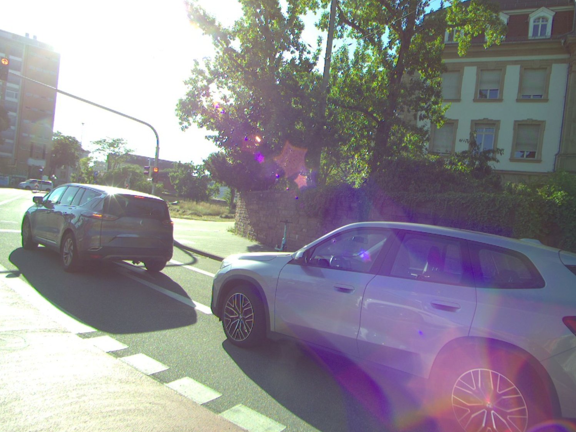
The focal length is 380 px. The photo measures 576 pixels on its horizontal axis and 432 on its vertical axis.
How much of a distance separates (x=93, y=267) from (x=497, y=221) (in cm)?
929

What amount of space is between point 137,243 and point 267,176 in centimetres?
1068

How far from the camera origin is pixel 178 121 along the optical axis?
15605mm

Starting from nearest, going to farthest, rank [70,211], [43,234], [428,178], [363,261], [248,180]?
[363,261] → [70,211] → [43,234] → [428,178] → [248,180]

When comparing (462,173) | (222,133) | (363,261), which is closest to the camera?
(363,261)

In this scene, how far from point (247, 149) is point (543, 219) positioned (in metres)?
13.9

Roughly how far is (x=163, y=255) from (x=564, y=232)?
876 centimetres

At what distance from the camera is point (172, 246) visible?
806 centimetres

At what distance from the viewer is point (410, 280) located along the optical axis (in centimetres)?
356

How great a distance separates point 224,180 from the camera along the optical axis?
21.1m

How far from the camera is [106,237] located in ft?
23.4

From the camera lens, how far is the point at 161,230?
7861mm

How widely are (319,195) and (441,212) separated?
469cm

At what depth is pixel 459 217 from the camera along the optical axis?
383 inches

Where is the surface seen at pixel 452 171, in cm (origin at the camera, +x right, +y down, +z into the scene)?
(581, -151, 1304)

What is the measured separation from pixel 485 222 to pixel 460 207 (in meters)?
0.78

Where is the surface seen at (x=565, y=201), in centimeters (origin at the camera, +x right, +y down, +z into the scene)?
(625, -33, 812)

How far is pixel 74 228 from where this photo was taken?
7.30m

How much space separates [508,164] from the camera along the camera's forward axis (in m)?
27.4

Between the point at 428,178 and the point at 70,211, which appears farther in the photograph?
the point at 428,178

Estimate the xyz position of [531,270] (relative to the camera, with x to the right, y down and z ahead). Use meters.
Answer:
(1.86, 0.40, 2.76)

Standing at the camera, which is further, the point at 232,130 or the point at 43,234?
the point at 232,130

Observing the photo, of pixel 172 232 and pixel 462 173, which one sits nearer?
pixel 172 232
